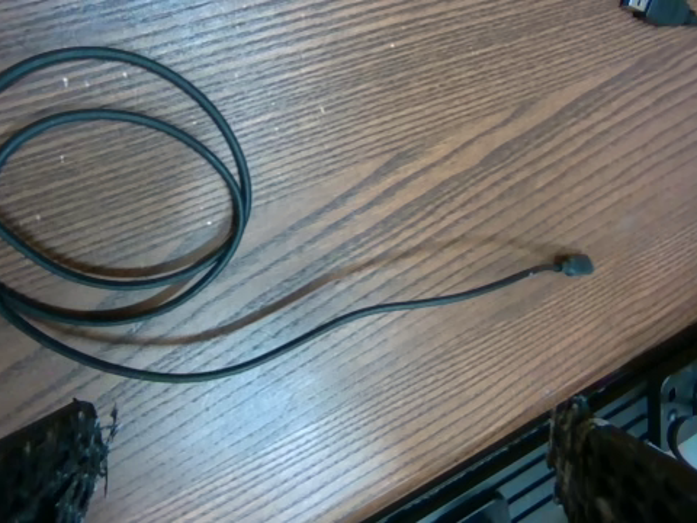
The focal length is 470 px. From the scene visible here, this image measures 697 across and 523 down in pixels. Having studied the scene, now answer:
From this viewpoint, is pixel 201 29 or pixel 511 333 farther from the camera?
pixel 511 333

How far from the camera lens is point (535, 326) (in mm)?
296

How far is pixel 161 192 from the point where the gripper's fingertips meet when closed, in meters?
0.13

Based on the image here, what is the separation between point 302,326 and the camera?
0.23 m

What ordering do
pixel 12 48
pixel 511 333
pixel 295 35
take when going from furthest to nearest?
pixel 511 333 → pixel 295 35 → pixel 12 48

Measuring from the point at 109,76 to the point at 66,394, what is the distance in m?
0.13

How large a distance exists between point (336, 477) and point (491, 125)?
21.0 centimetres

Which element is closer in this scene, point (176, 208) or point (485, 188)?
point (176, 208)

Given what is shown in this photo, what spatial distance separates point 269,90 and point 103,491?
0.652 feet

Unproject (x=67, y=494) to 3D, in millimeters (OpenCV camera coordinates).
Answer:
(-51, 42, 83)

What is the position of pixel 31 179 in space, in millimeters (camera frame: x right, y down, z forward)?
(-117, -30, 170)

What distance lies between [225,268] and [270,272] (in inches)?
0.82

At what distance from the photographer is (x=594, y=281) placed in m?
0.30

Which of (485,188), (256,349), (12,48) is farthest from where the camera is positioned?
(485,188)

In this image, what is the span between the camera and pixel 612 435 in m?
0.08

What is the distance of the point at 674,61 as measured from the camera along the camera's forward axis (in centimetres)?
27.6

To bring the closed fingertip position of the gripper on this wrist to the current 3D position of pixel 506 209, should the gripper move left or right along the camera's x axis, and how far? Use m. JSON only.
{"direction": "right", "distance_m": 0.090}

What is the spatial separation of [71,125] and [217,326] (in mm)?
101

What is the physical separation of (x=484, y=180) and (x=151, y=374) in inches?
7.41

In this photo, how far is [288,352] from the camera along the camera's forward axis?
0.767ft

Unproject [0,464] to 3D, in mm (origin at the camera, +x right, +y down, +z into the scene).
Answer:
(-51, 30, 67)

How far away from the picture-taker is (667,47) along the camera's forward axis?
0.27m

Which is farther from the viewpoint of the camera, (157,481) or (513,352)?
(513,352)

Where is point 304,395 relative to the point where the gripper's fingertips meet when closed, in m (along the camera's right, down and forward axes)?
(-0.019, 0.036, 0.150)

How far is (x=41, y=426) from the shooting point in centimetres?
7.8

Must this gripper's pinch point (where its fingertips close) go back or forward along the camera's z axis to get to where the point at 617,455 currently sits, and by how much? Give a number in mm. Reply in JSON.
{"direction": "back", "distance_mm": 17}

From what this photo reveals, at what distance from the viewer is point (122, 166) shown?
180mm
